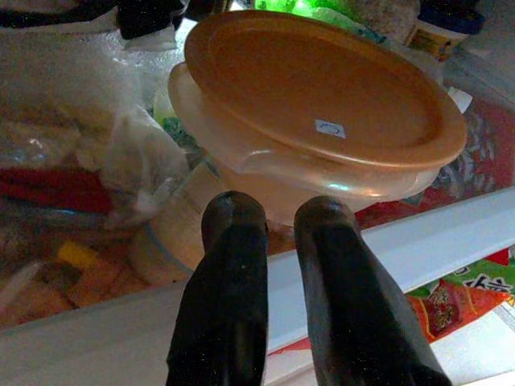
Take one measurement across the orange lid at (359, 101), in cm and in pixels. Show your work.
Real span ≈ 14.2 cm
Edges: (185, 47), (465, 134)
Span in the image = √((465 - 185)² + (134 - 47)²) = 293 px
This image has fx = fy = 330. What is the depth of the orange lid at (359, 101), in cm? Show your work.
Depth = focal length × real span / span in the image = 330 × 14.2 / 293 = 16.0 cm
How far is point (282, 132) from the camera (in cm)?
12.0
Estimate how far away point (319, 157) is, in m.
0.124
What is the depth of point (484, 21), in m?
0.385
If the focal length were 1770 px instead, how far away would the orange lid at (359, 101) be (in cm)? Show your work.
Depth = focal length × real span / span in the image = 1770 × 14.2 / 293 = 85.8 cm
